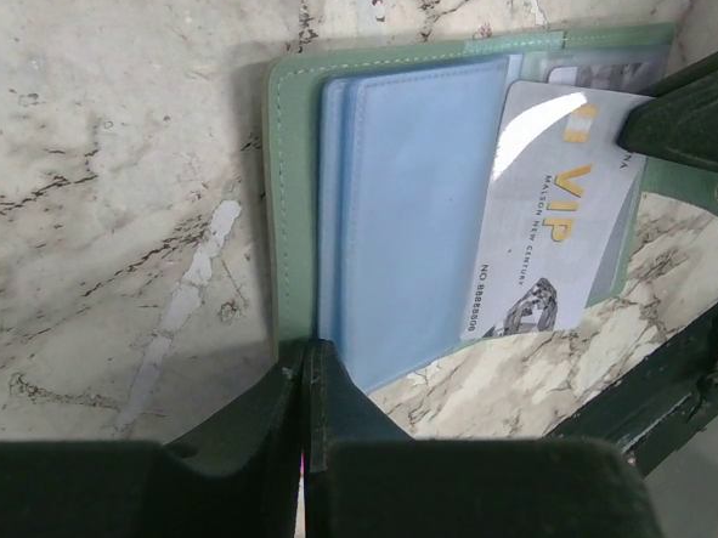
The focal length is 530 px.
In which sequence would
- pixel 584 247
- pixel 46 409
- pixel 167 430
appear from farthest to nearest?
pixel 584 247 > pixel 167 430 > pixel 46 409

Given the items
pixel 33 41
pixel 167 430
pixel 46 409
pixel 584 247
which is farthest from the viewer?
pixel 584 247

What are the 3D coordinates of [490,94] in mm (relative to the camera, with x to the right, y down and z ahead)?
(36, -48, 148)

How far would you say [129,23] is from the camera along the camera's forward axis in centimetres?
9.9

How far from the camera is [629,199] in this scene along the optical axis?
19.9cm

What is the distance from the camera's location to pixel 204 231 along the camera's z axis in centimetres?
12.3

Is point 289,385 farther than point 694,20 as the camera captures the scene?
No

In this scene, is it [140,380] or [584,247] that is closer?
[140,380]

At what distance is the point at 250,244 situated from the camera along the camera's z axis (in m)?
0.13

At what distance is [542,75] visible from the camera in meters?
0.16

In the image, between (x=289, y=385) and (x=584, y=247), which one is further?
(x=584, y=247)

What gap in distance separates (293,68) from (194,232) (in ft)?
0.14

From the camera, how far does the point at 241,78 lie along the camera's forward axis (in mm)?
115

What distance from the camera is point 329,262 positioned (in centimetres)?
13.9

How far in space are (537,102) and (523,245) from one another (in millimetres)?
46

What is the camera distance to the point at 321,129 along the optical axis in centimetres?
12.3

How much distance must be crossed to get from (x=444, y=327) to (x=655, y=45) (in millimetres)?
123

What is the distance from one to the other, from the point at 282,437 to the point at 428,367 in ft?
0.39

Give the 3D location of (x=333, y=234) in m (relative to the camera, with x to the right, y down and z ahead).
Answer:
(-0.007, -0.009, 0.136)

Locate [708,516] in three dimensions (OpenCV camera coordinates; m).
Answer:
(0.358, 0.254, 0.544)

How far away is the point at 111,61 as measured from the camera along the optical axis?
0.10 metres

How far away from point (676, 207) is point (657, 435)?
0.18m

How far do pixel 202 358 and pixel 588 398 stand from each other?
0.22m
